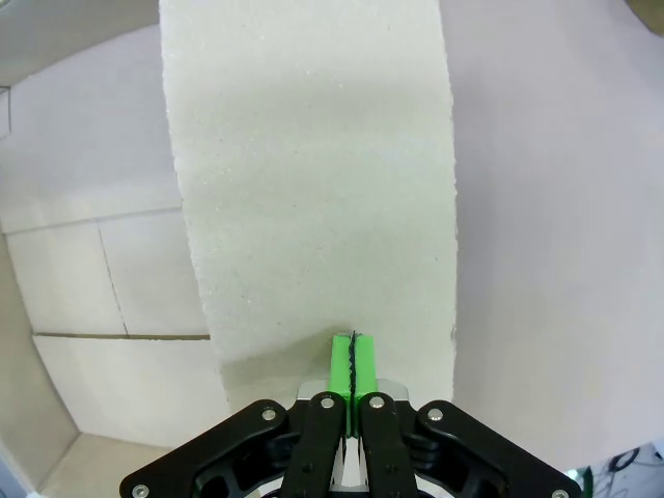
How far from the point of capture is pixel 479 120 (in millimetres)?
202

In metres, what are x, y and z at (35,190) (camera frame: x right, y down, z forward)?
(-0.237, -0.054, 0.229)

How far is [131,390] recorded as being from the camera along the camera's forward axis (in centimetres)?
27.8

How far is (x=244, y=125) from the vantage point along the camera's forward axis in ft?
0.383

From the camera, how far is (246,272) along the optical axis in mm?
133

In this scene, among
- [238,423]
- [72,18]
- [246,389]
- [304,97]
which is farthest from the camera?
[72,18]

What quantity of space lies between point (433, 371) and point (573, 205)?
6.25 inches

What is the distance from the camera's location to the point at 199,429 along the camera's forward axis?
0.286 metres

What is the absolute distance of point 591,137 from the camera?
0.198 meters

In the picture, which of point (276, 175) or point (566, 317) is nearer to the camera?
point (276, 175)

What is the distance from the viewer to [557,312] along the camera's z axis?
23.6 cm

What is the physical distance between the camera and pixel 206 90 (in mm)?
113

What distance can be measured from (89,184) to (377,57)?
22.1 cm

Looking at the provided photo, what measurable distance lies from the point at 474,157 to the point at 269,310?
5.98 inches

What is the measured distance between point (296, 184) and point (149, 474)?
3.81 inches

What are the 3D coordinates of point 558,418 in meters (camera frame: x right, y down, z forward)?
(0.195, 0.139, 0.267)

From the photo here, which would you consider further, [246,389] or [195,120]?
[246,389]

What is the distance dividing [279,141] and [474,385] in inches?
8.98

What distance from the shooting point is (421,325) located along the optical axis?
0.450 ft

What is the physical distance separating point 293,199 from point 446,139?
0.055m

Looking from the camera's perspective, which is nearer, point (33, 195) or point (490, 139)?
point (490, 139)

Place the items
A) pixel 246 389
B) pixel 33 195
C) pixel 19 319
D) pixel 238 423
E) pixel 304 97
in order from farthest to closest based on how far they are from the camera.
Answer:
pixel 19 319 > pixel 33 195 > pixel 246 389 > pixel 304 97 > pixel 238 423

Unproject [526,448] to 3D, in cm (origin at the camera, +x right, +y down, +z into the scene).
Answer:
(17.3, 17.0, 27.8)
